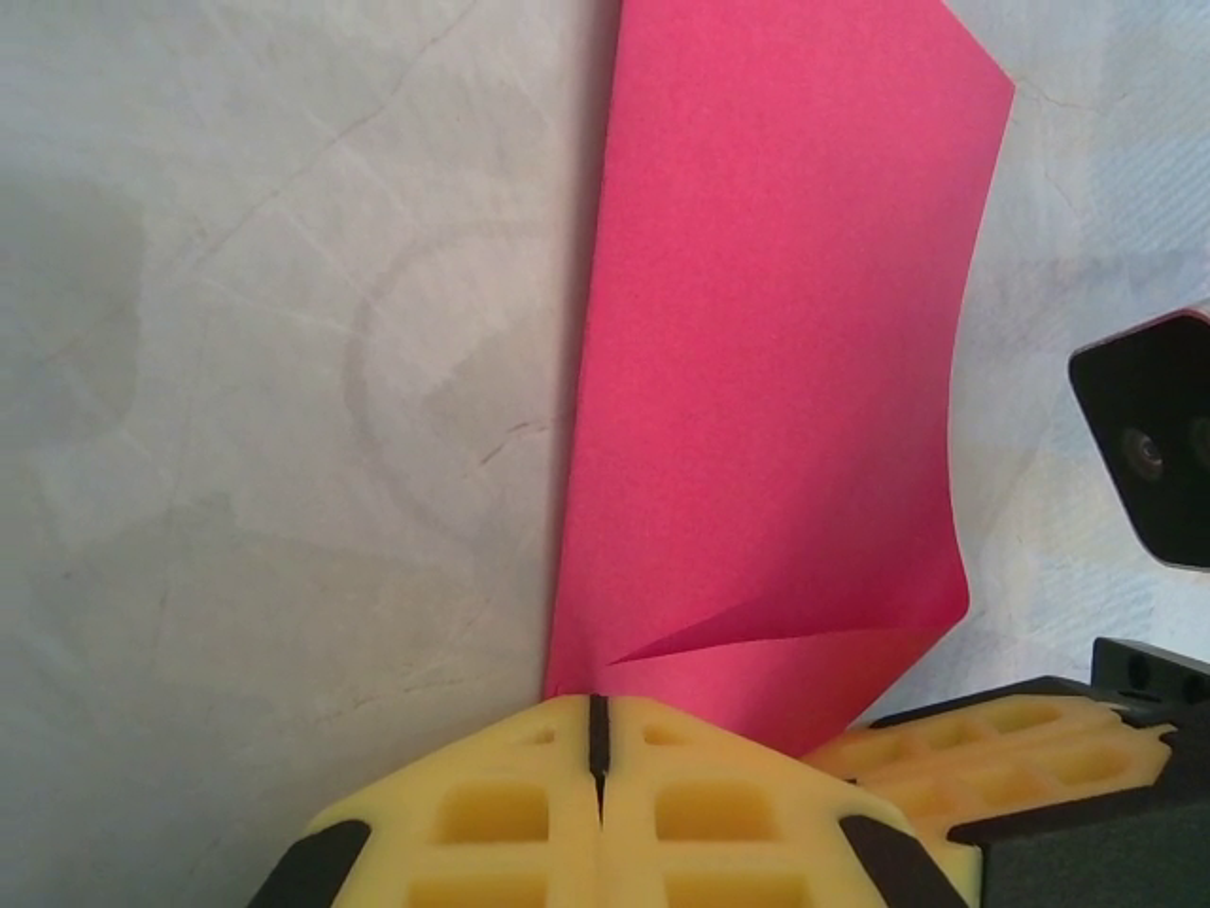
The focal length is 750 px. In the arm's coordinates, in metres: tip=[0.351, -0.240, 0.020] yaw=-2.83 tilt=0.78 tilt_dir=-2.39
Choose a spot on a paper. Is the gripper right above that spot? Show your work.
Paper: pixel (762, 566)
Spot straight below the gripper: (584, 728)
Error right in the image: about 0.034 m
Error up in the image: about 0.015 m
Image right, in the arm's axes = (cos(yaw), sin(yaw)) = (cos(-2.83), sin(-2.83)) = (-0.952, -0.307)
Image up, in the arm's axes = (-sin(yaw), cos(yaw)) = (0.307, -0.952)
Move = error right * image right + error up * image up = 0.034 * (-0.952, -0.307) + 0.015 * (0.307, -0.952) = (-0.028, -0.025) m
New position = tip + move = (0.351, -0.240) + (-0.028, -0.025) = (0.323, -0.265) m
Distance to move = sqrt((-0.028)^2 + (-0.025)^2) = 0.038 m
Lined up (within 0.02 m)? 0.038 >= 0.02, so no
